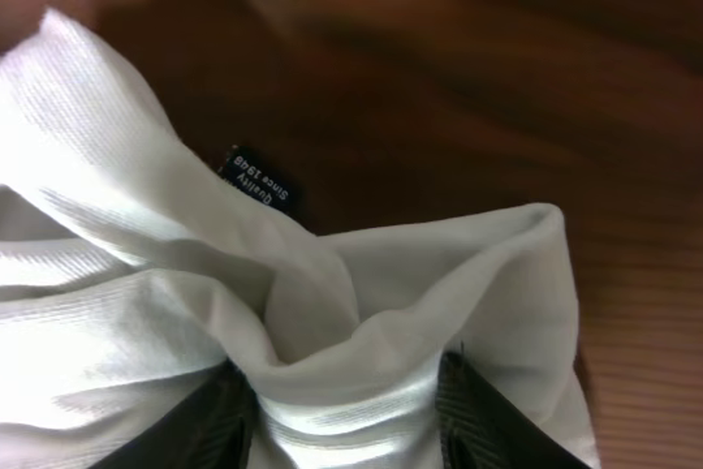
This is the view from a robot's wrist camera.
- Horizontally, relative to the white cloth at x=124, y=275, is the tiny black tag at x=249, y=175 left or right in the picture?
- right
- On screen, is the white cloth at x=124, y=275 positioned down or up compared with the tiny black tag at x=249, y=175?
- down
